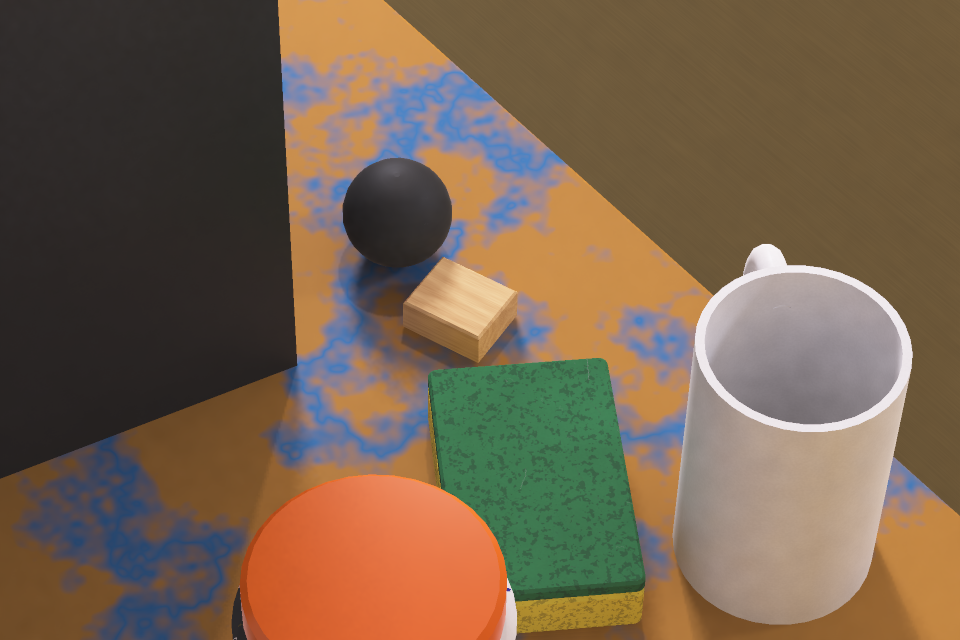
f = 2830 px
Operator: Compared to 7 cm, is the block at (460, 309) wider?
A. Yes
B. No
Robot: B
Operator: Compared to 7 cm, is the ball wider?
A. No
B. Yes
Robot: A
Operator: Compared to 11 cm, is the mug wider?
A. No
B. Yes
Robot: A
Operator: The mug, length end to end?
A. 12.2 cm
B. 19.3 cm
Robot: A
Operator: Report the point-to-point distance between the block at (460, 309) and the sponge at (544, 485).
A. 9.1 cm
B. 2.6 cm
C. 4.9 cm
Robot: A
